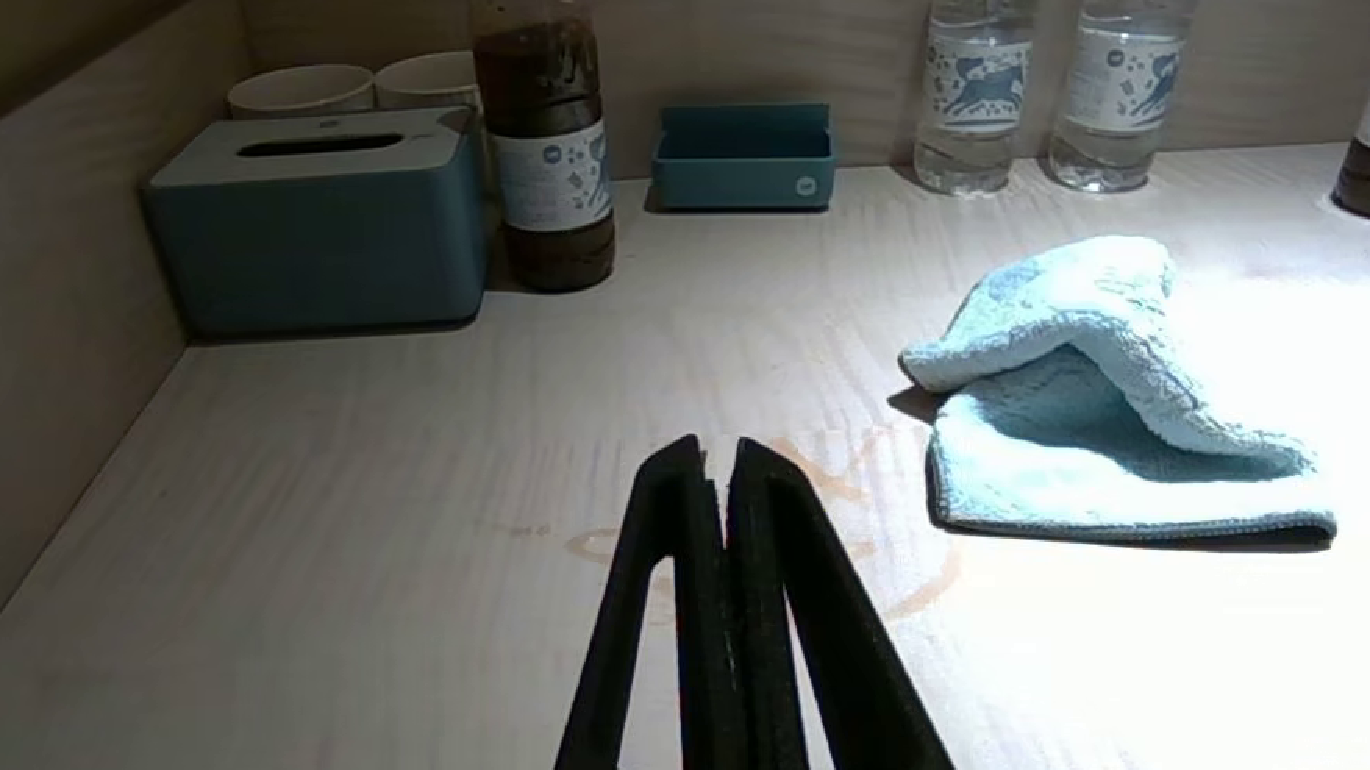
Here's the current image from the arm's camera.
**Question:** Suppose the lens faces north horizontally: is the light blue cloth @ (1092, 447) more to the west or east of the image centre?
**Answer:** east

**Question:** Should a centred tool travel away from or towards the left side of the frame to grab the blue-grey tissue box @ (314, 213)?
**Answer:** towards

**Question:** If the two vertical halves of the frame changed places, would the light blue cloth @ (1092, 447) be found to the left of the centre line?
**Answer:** yes

